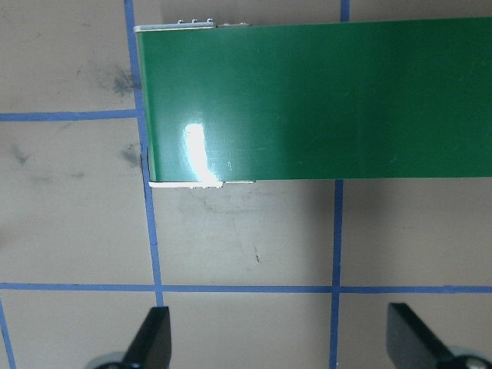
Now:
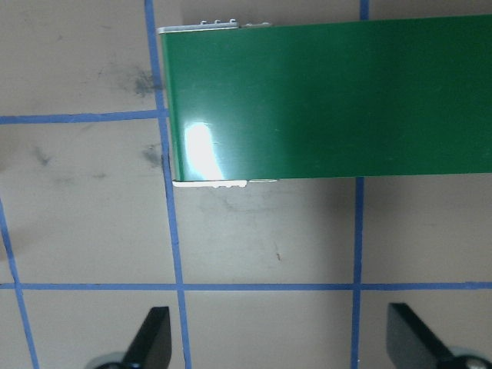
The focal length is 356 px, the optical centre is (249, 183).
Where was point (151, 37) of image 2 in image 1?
[130, 35]
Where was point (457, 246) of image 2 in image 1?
[435, 250]
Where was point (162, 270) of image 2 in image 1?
[140, 271]
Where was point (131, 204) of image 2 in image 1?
[109, 203]
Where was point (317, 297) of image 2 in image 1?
[296, 299]
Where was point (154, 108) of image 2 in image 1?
[133, 107]
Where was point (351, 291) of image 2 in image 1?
[330, 294]
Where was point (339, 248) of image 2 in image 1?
[318, 251]
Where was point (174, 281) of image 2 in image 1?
[152, 282]
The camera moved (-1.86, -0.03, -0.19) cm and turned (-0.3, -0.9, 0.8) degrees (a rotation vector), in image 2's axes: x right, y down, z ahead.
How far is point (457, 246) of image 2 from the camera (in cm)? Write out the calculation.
Match in image 1: (435, 250)
Lens distortion: small
With the camera's turn undone = (435, 250) rotated by (0.3, 0.9, -0.8) degrees = (443, 246)
Parallax in x = 443 - 457 = -14 px
Pixels from centre = 443 - 249 = 194 px
Depth = (focal length · move right - pixels from centre · move ahead) / parallax = (356 · (-1.86) - 194 · (-0.19)) / (-14) = (-662.16 - (-36.86)) / (-14) = -625.3 / (-14) = 44.7 cm
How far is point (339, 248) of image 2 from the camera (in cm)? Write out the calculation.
Match in image 1: (318, 251)
Lens distortion: small
With the camera's turn undone = (318, 251) rotated by (0.3, 0.9, -0.8) degrees = (325, 248)
Parallax in x = 325 - 339 = -14 px
Pixels from centre = 325 - 249 = 76 px
Depth = (focal length · move right - pixels from centre · move ahead) / parallax = (356 · (-1.86) - 76 · (-0.19)) / (-14) = (-662.16 - (-14.44)) / (-14) = -647.72 / (-14) = 46.3 cm
